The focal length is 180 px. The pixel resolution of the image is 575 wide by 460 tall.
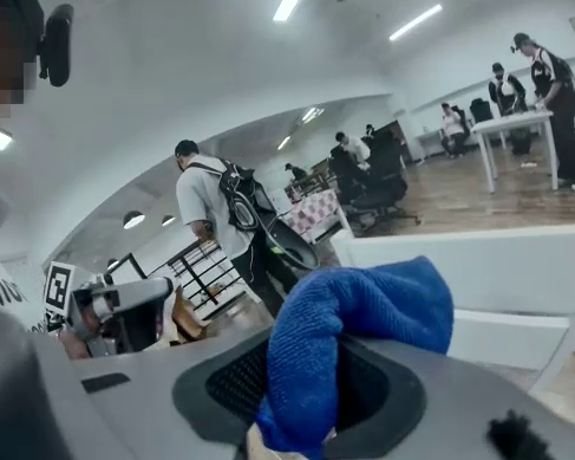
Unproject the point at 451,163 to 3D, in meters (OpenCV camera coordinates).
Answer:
(3.335, -1.431, 2.714)

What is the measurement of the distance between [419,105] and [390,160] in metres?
3.60

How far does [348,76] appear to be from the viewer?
306.6 centimetres

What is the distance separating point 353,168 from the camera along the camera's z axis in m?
2.34

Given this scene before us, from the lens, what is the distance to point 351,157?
91.81 inches

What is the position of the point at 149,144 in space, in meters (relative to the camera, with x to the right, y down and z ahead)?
(-1.857, -1.143, 1.985)

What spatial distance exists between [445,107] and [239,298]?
18.523 ft

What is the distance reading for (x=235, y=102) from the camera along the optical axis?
2.35m

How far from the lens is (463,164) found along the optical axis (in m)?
2.32

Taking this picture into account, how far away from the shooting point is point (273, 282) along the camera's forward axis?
1244 millimetres

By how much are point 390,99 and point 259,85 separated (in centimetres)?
371.4

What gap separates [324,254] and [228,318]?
145.5cm

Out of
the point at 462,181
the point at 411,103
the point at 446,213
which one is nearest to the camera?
the point at 446,213

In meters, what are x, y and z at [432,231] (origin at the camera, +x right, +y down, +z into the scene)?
(1.410, -0.004, 1.422)

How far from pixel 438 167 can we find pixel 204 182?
426.9 cm

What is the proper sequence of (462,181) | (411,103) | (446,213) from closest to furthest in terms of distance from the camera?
(446,213) → (462,181) → (411,103)

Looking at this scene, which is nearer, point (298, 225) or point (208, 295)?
point (298, 225)

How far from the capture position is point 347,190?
2.35 meters

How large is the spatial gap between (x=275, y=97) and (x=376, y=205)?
236.1 cm

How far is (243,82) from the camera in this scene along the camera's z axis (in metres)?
2.36

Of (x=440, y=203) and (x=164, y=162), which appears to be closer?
(x=440, y=203)

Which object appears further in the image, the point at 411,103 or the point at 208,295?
the point at 411,103

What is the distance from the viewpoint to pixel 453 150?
2.90 m
